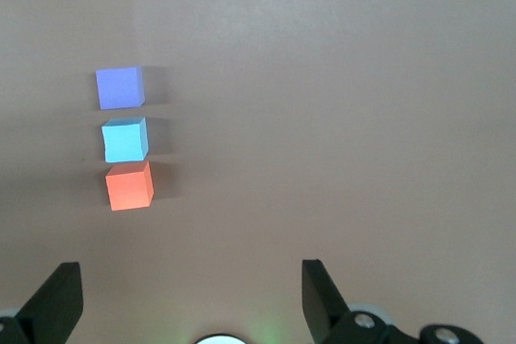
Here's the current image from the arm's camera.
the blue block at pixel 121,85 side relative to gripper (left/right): Left.
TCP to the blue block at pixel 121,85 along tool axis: 421 millimetres.
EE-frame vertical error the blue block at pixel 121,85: Up 81 millimetres.
